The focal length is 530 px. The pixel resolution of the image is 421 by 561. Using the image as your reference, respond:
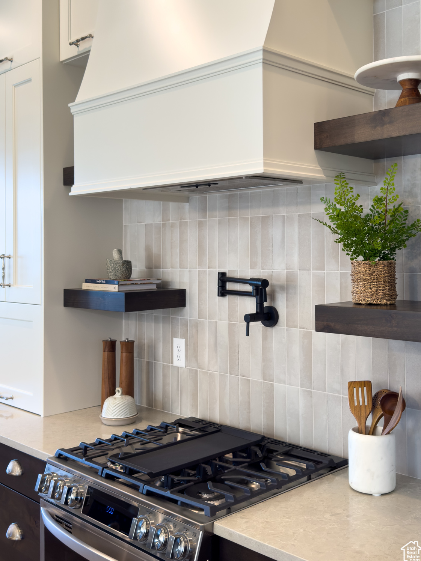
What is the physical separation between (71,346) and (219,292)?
735mm

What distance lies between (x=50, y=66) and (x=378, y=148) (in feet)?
4.74

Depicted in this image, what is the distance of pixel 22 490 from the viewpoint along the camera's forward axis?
1.87 meters

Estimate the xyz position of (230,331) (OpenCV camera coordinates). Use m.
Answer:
(0.08, 0.19, 2.00)

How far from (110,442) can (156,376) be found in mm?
554

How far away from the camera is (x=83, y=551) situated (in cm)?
147

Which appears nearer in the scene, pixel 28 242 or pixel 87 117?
pixel 87 117

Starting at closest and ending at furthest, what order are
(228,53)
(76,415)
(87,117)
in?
(228,53) → (87,117) → (76,415)

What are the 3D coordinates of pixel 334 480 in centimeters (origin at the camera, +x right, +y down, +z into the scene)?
(36, 58, 152)

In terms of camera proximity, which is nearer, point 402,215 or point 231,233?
point 402,215

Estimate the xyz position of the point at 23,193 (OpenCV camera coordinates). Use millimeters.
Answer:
(-805, -375, 2273)

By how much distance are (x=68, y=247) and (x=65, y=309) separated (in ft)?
0.87

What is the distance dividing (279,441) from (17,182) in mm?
1541

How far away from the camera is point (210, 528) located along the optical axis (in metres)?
1.25

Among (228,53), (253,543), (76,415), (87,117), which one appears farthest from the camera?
(76,415)

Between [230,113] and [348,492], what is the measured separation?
107 centimetres

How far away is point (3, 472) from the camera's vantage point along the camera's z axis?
1966 millimetres

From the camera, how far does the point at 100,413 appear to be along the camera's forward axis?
2241 mm

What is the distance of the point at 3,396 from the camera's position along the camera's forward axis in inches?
93.6

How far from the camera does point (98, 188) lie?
1.83m

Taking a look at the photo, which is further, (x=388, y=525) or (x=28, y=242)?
(x=28, y=242)

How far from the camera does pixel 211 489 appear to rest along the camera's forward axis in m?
1.41

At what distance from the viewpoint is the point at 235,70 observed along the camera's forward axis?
138cm
